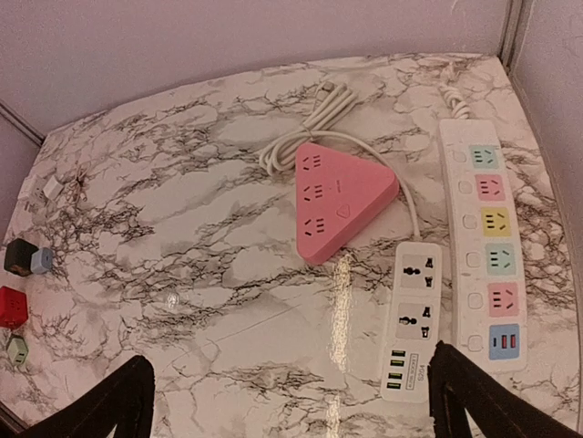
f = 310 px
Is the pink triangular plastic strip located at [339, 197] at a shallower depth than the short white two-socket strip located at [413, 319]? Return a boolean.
false

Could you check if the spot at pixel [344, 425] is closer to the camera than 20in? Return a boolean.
true

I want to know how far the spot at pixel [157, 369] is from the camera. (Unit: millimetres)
345mm

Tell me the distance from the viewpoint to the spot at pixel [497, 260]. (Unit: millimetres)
269mm

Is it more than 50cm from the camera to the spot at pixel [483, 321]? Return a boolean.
false

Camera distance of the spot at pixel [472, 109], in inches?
15.1in

